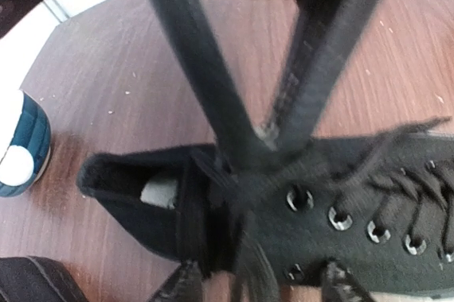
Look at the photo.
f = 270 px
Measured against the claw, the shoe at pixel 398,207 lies right.
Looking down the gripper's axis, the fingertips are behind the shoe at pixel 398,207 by 0.3 inches.
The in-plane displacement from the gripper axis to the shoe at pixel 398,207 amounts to 2.0 inches right and 0.9 inches up.
